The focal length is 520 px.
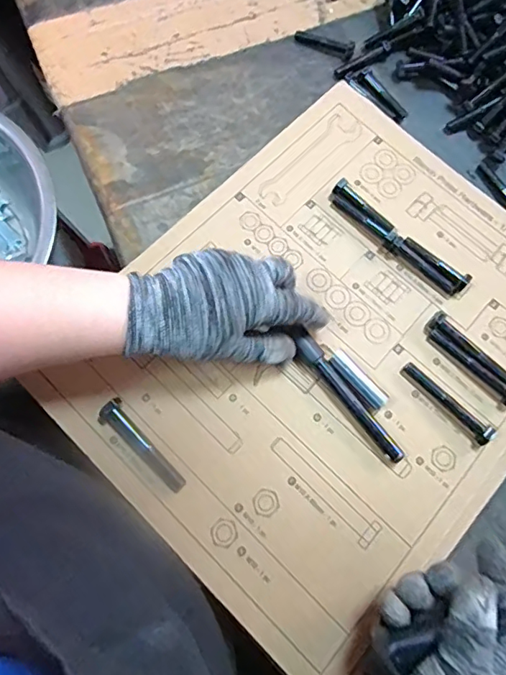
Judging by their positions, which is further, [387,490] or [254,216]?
[254,216]

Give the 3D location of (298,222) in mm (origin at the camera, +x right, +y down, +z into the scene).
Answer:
(38, -98, 427)

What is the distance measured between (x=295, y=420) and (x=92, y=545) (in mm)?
175

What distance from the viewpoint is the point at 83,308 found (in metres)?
0.309

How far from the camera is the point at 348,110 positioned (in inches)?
18.00

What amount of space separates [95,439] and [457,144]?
1.353 feet

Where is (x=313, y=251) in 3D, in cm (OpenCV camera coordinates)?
(4.9, -7.3, 42.3)

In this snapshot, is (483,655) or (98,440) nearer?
(483,655)

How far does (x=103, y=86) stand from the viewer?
47.3 centimetres

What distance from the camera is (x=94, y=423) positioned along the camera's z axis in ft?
1.229

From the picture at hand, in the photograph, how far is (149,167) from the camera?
1.490 ft

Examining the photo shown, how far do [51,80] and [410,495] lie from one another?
0.478 metres

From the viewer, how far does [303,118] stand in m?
0.452

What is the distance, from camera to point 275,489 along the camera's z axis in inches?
14.66

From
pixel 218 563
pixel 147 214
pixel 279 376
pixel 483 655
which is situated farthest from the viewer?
pixel 147 214

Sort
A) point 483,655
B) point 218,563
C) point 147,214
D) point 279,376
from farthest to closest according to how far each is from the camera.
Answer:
point 147,214, point 279,376, point 218,563, point 483,655

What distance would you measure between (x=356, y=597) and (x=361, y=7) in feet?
1.787

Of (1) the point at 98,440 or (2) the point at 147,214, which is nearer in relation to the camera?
(1) the point at 98,440

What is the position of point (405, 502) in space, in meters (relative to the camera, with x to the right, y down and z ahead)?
(0.105, 0.112, 0.375)

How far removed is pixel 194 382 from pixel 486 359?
0.721ft

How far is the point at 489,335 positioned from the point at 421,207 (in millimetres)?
122

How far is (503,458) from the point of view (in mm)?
386

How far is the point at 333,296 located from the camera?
41.3 cm
